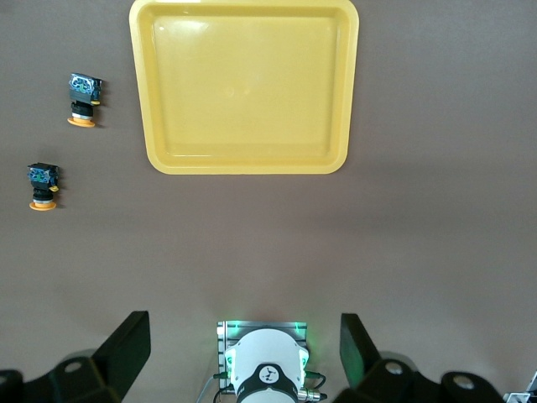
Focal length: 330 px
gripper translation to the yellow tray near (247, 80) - left: 2.4 centimetres / up: 21.5 centimetres / forward: 38.8 centimetres
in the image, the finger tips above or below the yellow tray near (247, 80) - below
